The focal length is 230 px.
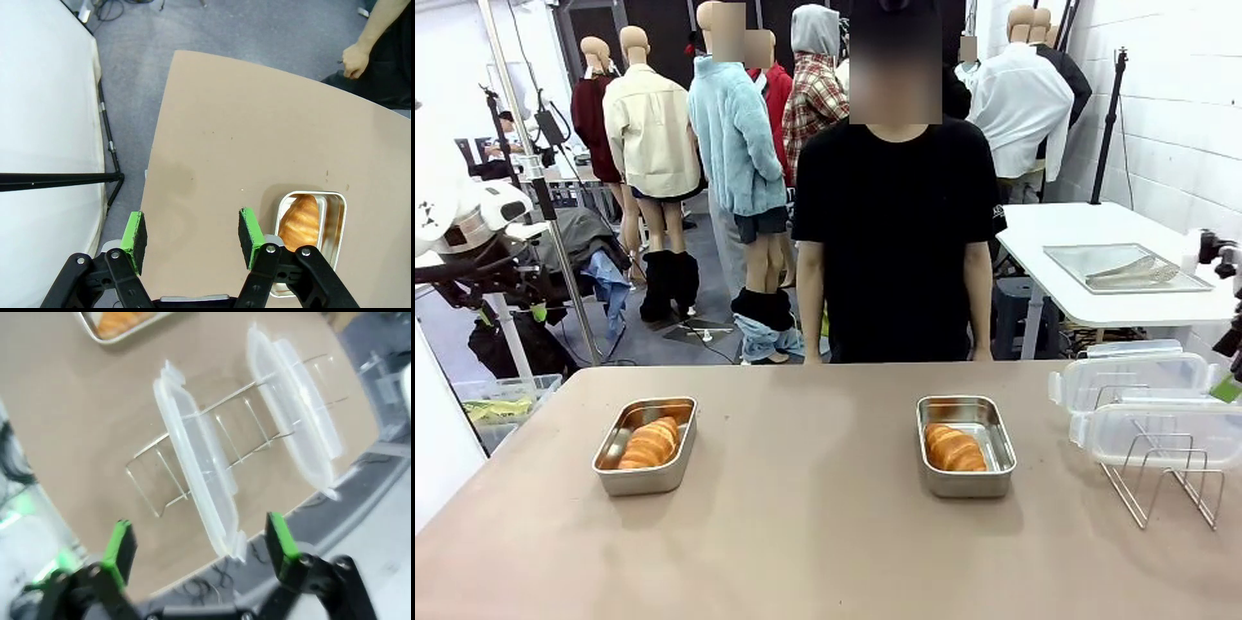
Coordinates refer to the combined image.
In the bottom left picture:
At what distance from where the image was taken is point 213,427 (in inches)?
13.93

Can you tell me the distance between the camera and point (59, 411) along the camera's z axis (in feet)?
1.037

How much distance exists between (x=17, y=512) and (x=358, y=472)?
1.951 metres

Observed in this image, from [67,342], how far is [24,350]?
0.099m

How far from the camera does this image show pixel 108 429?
33.1 centimetres

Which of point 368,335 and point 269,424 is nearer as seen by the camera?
point 269,424

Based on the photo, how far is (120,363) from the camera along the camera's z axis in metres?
0.326

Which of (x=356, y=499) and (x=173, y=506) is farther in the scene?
(x=356, y=499)

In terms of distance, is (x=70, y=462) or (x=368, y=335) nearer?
(x=70, y=462)

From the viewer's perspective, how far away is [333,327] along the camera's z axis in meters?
0.369

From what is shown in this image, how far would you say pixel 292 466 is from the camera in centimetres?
37.8

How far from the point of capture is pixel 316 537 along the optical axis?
150.9 cm

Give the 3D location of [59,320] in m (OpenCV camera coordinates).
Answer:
(-0.273, -0.274, 0.300)

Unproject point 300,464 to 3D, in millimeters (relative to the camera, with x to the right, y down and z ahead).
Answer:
(159, -9, 380)

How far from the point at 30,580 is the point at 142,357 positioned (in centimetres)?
53.6

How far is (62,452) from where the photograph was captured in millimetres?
322

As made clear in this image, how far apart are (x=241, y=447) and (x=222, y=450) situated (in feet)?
0.102
